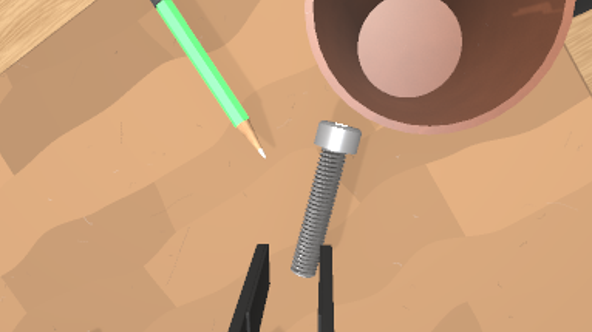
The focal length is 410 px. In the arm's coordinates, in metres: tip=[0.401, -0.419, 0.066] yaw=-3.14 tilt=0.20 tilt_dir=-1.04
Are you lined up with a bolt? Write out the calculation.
Bolt: at (323, 193)
Spot straight below the gripper: (323, 206)
Gap right in the picture ≈ 0.001 m
Gap up in the picture ≈ 0.007 m
Picture right, in the arm's axes = (cos(yaw), sin(yaw)) = (cos(-3.14), sin(-3.14)) = (-1.000, -0.002)
Picture up, in the arm's axes = (-sin(yaw), cos(yaw)) = (0.002, -1.000)
Move = gap right × picture right + gap up × picture up = 0.001 × (-1.000, -0.002) + 0.007 × (0.002, -1.000) = (-0.001, -0.007) m
Target = tip + move = (0.401, -0.419) + (-0.001, -0.007) = (0.400, -0.426) m
Length of the move = √((-0.001)² + (-0.007)²) = 0.007 m
Lined up (within 0.02 m)? 0.007 < 0.02, so yes
